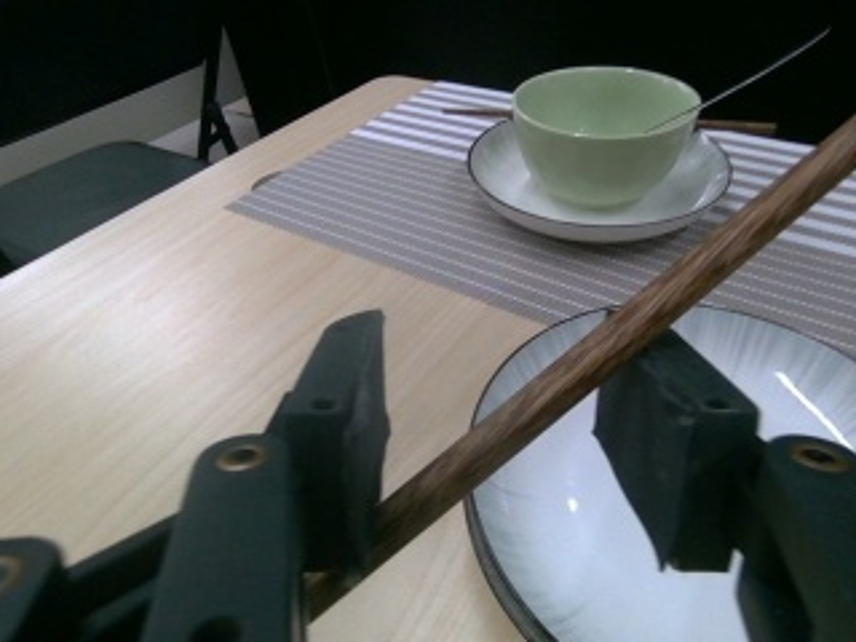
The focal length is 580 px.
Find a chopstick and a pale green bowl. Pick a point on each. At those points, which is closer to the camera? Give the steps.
Chopstick: pixel (493, 442), depth ≈ 8.3 cm
Pale green bowl: pixel (587, 108), depth ≈ 43.0 cm
Depths: 8.3 < 43.0
Answer: chopstick
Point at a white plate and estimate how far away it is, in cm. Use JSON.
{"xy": [678, 201], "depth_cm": 39.5}
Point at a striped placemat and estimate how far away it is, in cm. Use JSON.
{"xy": [378, 196], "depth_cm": 44.9}
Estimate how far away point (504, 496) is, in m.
0.222
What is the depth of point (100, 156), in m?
1.090
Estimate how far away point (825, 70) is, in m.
0.970
